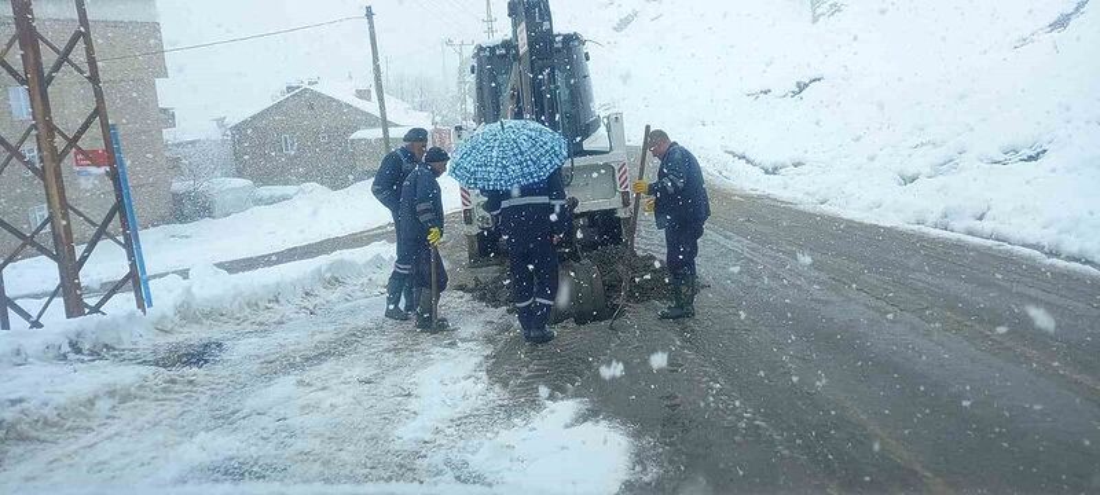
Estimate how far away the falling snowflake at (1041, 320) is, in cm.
583.0
